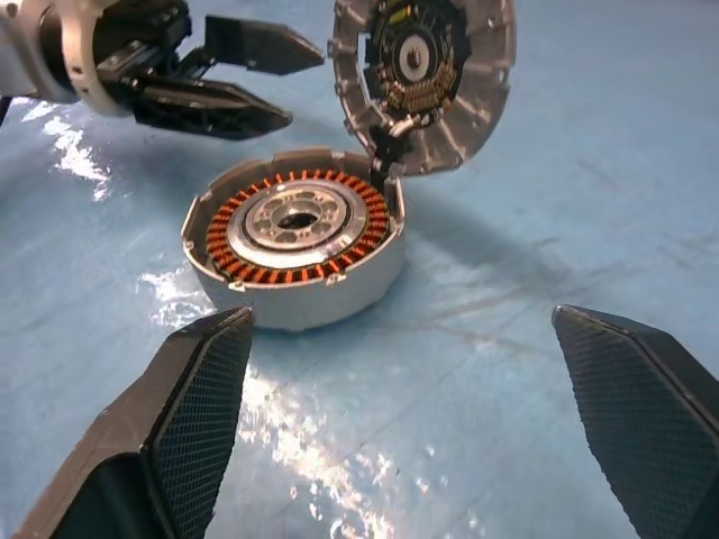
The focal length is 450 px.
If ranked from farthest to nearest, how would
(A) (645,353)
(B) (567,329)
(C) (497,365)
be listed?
(C) (497,365)
(B) (567,329)
(A) (645,353)

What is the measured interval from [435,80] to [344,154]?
0.191 ft

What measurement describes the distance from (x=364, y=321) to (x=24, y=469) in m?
0.131

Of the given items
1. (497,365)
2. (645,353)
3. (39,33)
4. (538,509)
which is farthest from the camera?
(39,33)

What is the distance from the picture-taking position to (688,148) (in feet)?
0.781

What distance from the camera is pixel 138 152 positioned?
0.290 m

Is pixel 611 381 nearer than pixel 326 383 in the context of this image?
Yes

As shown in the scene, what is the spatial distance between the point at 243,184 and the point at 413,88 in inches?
3.49

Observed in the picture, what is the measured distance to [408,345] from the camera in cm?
17.2

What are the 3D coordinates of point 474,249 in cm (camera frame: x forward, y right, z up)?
(20.3, 5.6, 0.9)

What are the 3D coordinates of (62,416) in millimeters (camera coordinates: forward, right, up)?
(164, -108, -54)

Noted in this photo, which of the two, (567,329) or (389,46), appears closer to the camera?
(567,329)

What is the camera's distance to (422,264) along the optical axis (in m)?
0.200

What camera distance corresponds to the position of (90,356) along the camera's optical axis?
18.2 cm

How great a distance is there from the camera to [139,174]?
0.272m

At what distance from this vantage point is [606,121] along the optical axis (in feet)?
0.859

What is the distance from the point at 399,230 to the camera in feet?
0.563

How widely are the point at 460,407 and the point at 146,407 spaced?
0.377 feet

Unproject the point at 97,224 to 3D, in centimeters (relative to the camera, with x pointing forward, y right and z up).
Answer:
(24.2, -14.0, 2.5)

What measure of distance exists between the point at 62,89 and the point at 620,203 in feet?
0.990

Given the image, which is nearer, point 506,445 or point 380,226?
point 506,445

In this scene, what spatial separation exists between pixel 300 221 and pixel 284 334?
47mm

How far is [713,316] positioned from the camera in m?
0.168
